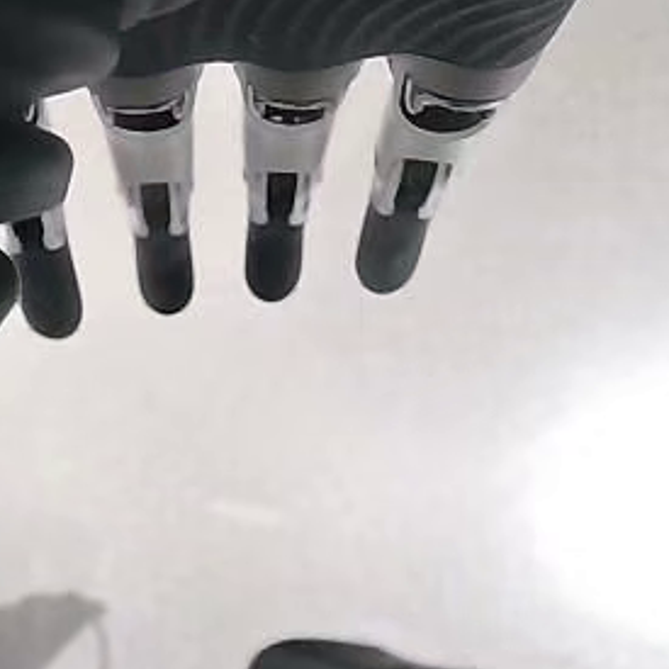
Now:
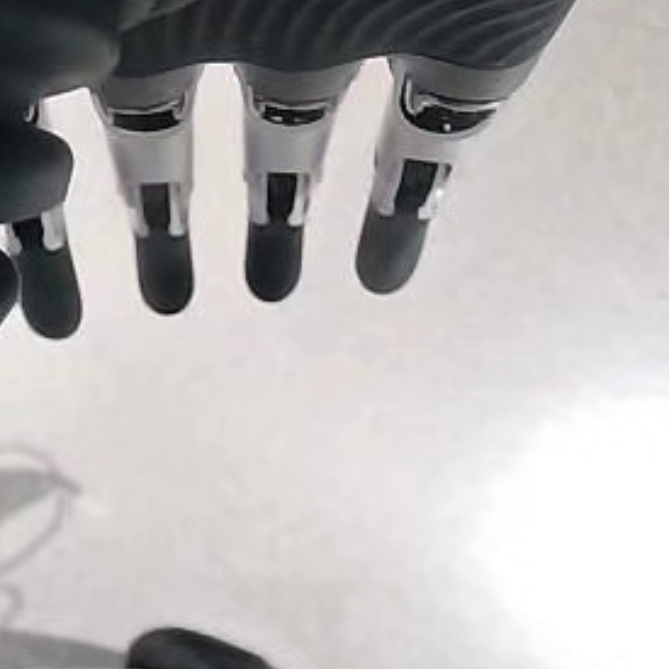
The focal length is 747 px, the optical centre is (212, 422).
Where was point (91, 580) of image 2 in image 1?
[192, 619]
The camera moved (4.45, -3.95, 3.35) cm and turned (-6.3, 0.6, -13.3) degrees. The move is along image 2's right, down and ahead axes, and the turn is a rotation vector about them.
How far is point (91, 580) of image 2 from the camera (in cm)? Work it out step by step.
Match in image 1: (192, 619)
Lens distortion: small
With the camera's turn undone = (192, 619) rotated by (6.3, -0.6, 13.3) degrees = (150, 524)
Parallax in x = 150 − 91 = 59 px
Pixels from centre = 150 − 212 = -62 px
Depth = (focal length × move right − pixels from centre × move ahead) ÷ parallax = (747 × 4.45 − (-62) × 3.35) ÷ 59 = (3324.15 − (-207.7)) ÷ 59 = 3531.85 ÷ 59 = 59.9 cm
